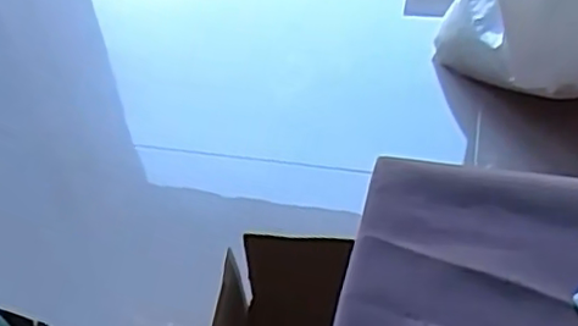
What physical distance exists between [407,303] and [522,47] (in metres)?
0.877

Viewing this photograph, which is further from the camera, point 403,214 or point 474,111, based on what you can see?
point 474,111

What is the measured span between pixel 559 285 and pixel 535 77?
0.870 meters

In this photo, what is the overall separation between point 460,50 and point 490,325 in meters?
0.993

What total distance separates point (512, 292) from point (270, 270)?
620 mm

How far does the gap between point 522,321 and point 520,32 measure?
86.0cm

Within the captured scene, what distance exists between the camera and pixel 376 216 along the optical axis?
0.477 metres

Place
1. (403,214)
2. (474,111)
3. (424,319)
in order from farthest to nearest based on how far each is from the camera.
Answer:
(474,111)
(403,214)
(424,319)

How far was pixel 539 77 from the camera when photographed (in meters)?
1.224

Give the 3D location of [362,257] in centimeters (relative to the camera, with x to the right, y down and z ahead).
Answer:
(4.6, 5.8, 45.4)

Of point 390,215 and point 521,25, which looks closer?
point 390,215

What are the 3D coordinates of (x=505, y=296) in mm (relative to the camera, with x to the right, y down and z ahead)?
(125, 77, 425)

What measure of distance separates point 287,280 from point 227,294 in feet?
0.899

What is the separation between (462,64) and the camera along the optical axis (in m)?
1.355

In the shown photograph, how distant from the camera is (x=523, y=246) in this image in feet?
1.467

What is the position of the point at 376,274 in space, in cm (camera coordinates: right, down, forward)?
(5.3, 6.7, 44.4)

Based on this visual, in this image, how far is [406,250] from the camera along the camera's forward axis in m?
0.455

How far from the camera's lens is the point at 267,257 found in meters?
1.018

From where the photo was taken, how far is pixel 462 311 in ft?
1.381

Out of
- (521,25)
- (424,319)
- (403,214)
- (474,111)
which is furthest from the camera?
(474,111)

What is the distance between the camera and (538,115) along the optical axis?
1.387m

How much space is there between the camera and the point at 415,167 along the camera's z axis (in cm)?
49.5
